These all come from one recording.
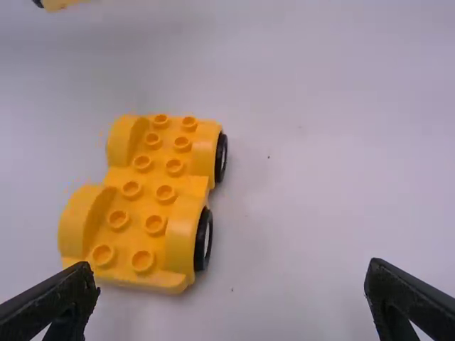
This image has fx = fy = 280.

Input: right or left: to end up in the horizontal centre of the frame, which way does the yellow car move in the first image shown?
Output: Right
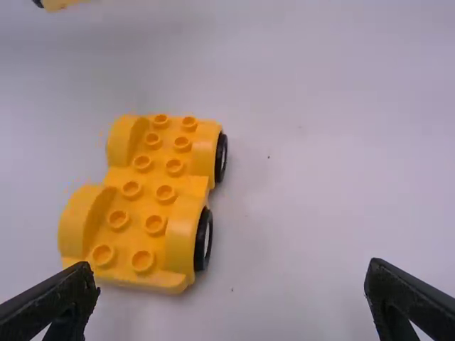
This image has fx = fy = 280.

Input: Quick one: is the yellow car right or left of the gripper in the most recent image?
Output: Left
